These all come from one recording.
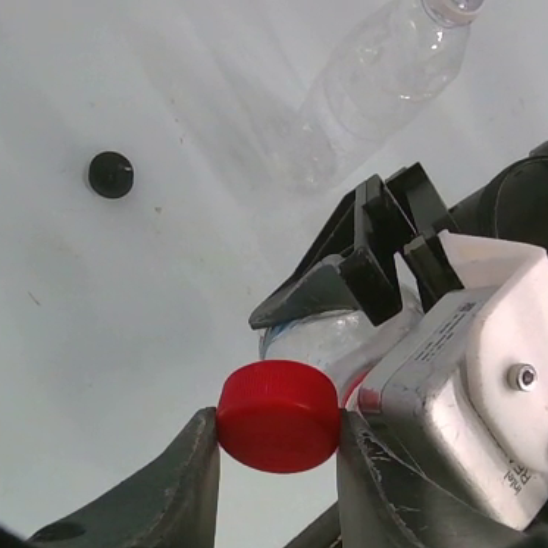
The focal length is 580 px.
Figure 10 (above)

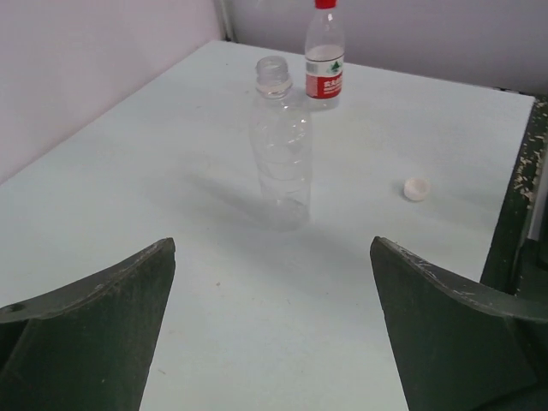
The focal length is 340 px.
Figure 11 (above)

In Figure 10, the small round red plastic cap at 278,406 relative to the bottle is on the left.
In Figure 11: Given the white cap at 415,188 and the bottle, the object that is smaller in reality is the white cap.
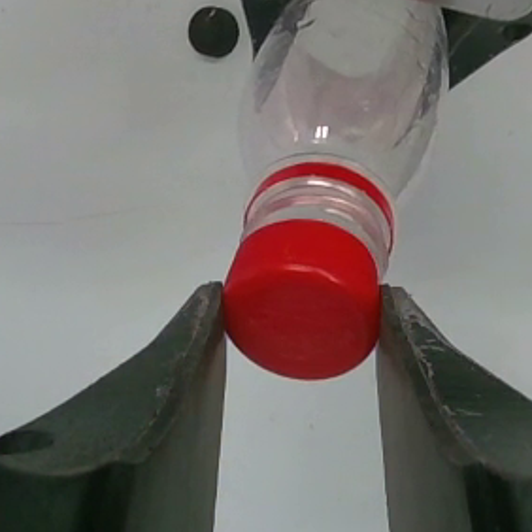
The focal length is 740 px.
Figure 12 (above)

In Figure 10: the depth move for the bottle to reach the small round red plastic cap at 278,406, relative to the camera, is closer
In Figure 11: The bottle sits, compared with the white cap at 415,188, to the left in the photo.
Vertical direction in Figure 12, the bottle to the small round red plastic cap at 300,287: down.
